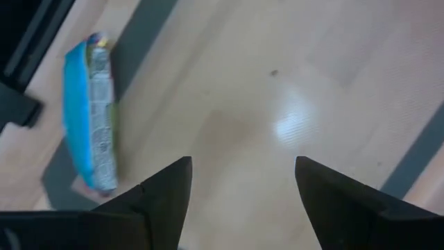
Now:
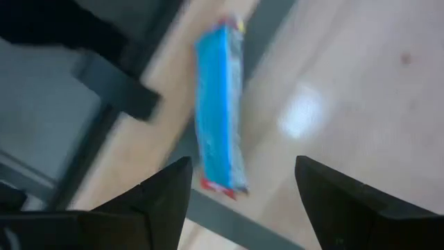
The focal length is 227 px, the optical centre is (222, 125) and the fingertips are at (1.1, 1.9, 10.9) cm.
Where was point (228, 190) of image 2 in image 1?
[105, 194]
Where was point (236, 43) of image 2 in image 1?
[98, 56]
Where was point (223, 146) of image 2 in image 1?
[85, 150]
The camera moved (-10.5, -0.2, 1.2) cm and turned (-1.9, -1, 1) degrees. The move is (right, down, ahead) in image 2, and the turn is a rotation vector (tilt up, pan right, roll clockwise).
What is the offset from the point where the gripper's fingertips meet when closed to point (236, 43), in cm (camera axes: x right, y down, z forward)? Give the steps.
Same point in image 1: (98, 56)
Lens distortion: small
With the camera's turn undone = (98, 56) rotated by (1.9, 1, -1) degrees = (101, 51)
Shift in x = 101 - 236 = -135 px
Pixels from centre = 101 - 222 = -121 px
Depth = (focal length · move right - pixels from centre · move ahead) / shift = (227 · (-10.5) - (-121) · 1.2) / (-135) = (-2383.5 - (-145.2)) / (-135) = -2238.3 / (-135) = 16.6 cm
Right of the camera = (x - centre x) · depth / focal length = (236 - 222) · 16.6 / 227 = 1.0 cm
Down from the camera = (y - centre y) · depth / focal length = (43 - 125) · 16.6 / 227 = -6.0 cm
Offset = (right, down, depth) - fingertips = (1.0, -6.0, 16.6) - (1.1, 1.9, 10.9) = (-0.1, -7.9, 5.7) cm
Would the fingertips close on that exact spot? no
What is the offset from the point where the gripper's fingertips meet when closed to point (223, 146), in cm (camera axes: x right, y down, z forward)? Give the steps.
Same point in image 1: (85, 150)
Lens distortion: small
With the camera's turn undone = (85, 150) rotated by (1.9, 1, -1) degrees = (91, 145)
Shift in x = 91 - 223 = -132 px
Pixels from centre = 91 - 222 = -131 px
Depth = (focal length · move right - pixels from centre · move ahead) / shift = (227 · (-10.5) - (-131) · 1.2) / (-132) = (-2383.5 - (-157.2)) / (-132) = -2226.3 / (-132) = 16.9 cm
Right of the camera = (x - centre x) · depth / focal length = (223 - 222) · 16.9 / 227 = 0.1 cm
Down from the camera = (y - centre y) · depth / focal length = (146 - 125) · 16.9 / 227 = 1.6 cm
Offset = (right, down, depth) - fingertips = (0.1, 1.6, 16.9) - (1.1, 1.9, 10.9) = (-1.0, -0.3, 6.0) cm
Would the fingertips close on that exact spot? no
